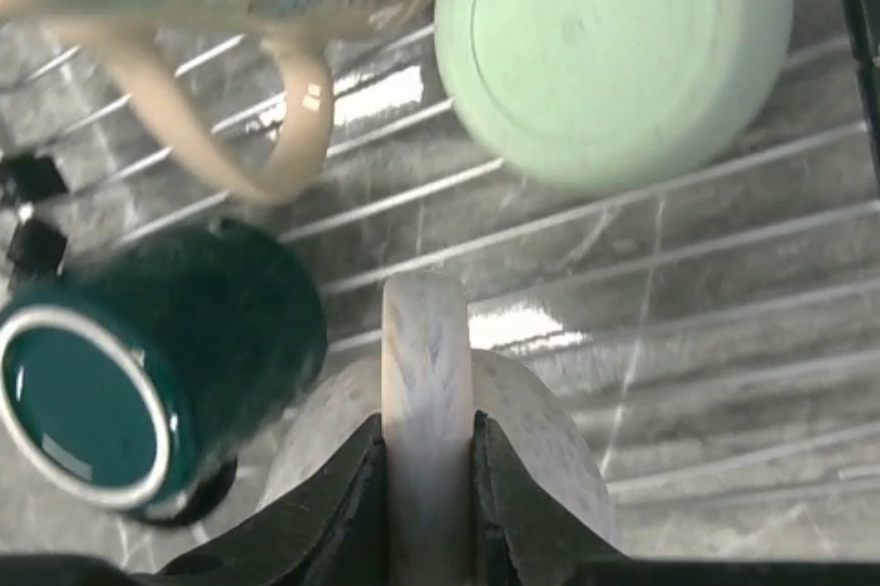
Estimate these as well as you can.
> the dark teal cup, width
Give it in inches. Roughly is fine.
approximately 4 inches
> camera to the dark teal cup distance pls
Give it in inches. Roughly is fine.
approximately 8 inches
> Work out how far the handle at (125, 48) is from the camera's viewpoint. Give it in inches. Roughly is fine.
approximately 6 inches
